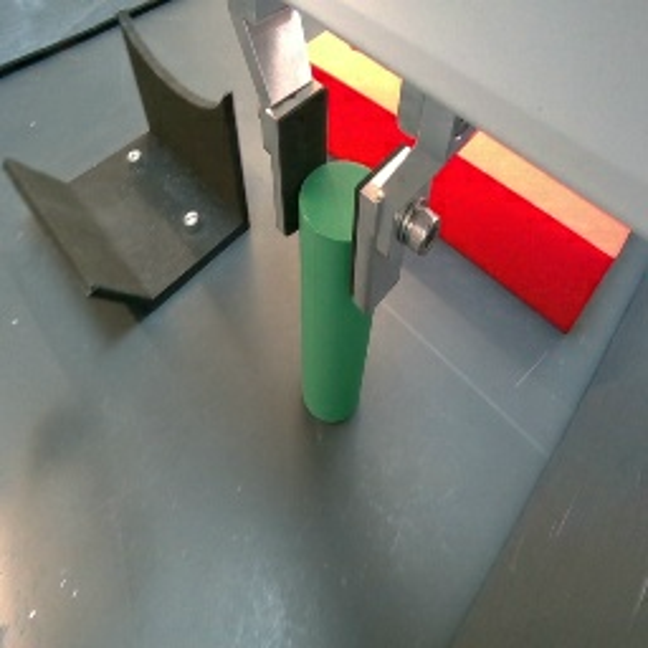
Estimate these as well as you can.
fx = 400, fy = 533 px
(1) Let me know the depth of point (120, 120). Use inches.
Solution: 13.3
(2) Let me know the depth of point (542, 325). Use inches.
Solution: 9.4
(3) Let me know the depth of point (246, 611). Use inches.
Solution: 6.7
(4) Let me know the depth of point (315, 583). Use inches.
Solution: 6.9
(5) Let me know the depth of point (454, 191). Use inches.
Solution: 9.7
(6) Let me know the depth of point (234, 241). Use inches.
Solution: 10.7
